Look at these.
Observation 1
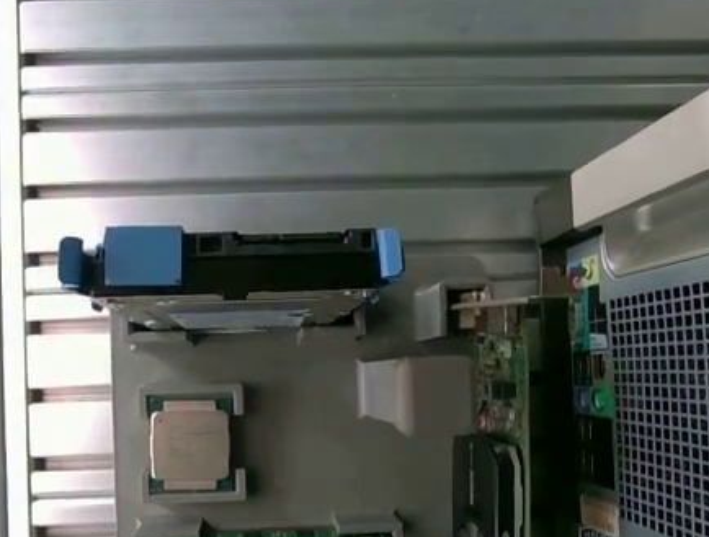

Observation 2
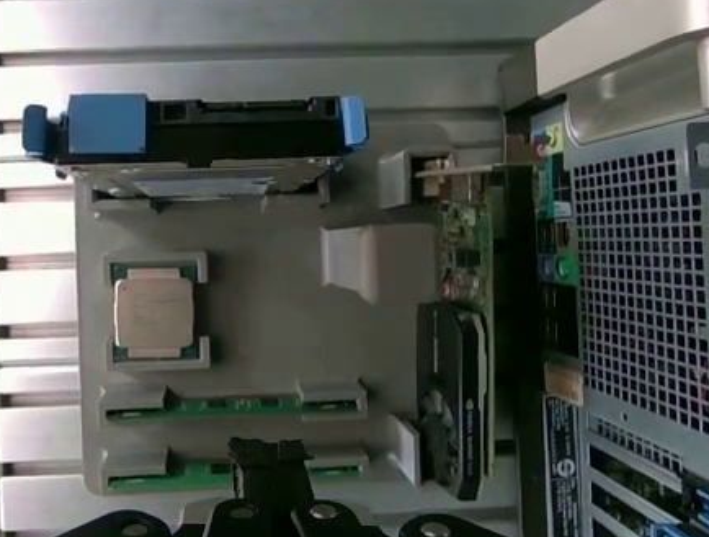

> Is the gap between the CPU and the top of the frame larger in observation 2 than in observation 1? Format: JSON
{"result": "no"}
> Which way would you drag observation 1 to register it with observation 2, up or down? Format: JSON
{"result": "up"}
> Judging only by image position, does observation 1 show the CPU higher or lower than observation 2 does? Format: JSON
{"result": "lower"}
